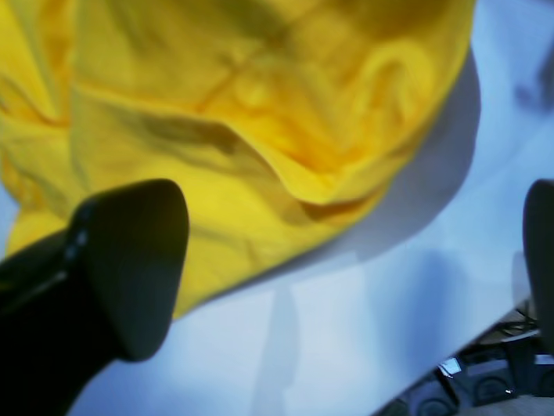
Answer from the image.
[request] Tell me the distance from the viewpoint to the point @ (x=246, y=88).
[reply] I'd say 17.9 cm.
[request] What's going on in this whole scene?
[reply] A wrinkled piece of yellow fabric lies across a pale, bluish-white surface and casts a shadow on it. Black gripper fingers reach in from the left and right sides. Beyond the surface's edge at the lower right, some dark objects with round shapes can be seen.
[request] Determine the distance from the point @ (x=246, y=88) to the point at (x=305, y=388).
[reply] Around 12.3 cm, point to point.
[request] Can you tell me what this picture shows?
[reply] It shows a crumpled yellow cloth on a pale, smooth surface, with dark gripper fingers at the edges of the view.
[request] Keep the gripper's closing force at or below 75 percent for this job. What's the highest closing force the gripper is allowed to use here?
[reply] The gripper may use up to 75 percent closing force.
